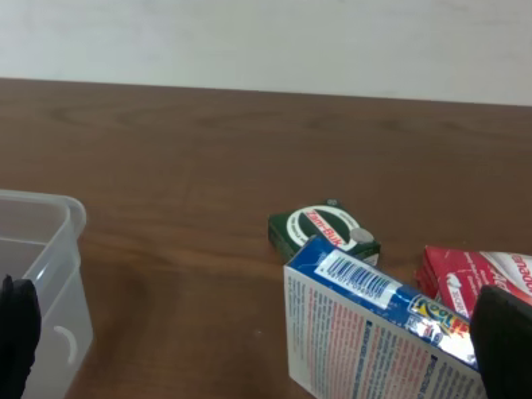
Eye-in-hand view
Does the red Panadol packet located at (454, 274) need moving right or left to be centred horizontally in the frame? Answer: left
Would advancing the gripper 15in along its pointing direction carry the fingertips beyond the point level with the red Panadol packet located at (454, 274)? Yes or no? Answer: yes
